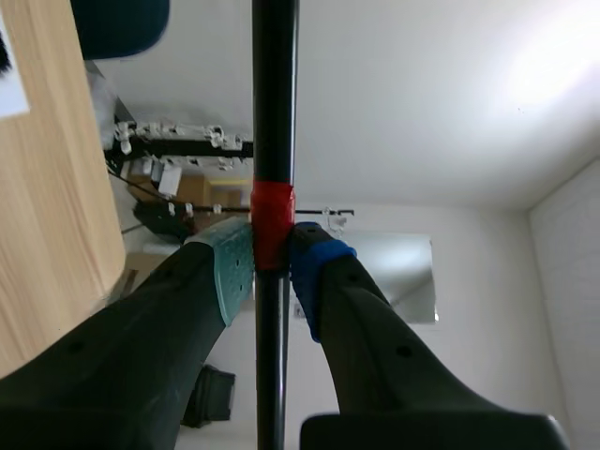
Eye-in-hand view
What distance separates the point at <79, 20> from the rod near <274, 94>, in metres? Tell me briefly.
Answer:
The distance is about 0.57 m.
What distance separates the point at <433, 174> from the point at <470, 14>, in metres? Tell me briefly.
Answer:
The distance is about 1.16 m.
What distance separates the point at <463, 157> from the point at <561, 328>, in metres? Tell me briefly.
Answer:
The distance is about 1.39 m.
